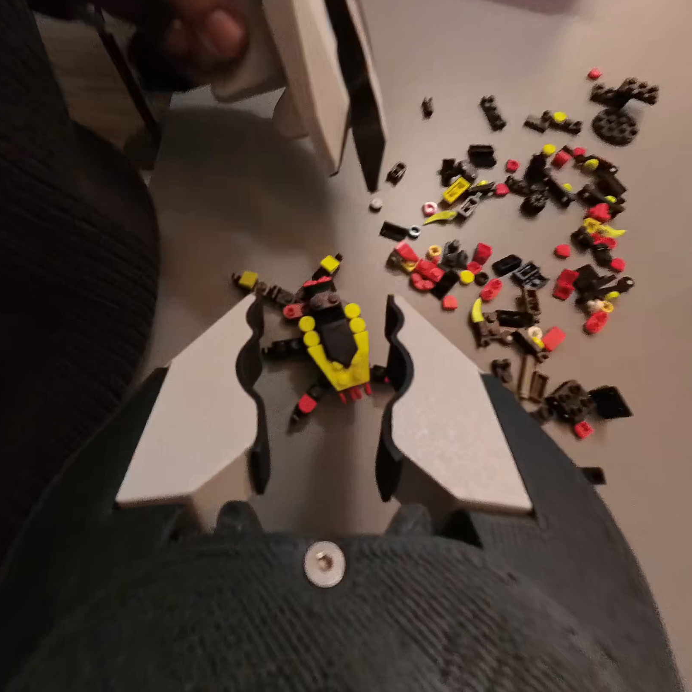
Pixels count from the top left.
[INFO] sensor-to-surface at 607,233 distance: 23 cm.
[INFO] distance camera to the surface at 70,472: 6 cm.
[INFO] camera depth of the surface at 352,439: 18 cm.
[INFO] the surface at 328,439 distance to camera: 18 cm.
[INFO] camera range to the surface at 422,66: 26 cm.
[INFO] Euclidean distance the surface at 352,439 to the surface at 545,185: 21 cm.
